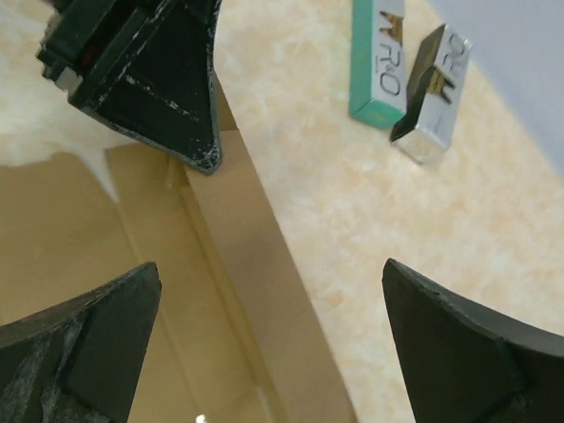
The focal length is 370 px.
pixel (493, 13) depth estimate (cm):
50.2
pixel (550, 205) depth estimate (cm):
53.2
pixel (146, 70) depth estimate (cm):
16.1
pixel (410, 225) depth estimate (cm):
40.5
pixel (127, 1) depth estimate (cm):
14.6
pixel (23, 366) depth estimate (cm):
6.7
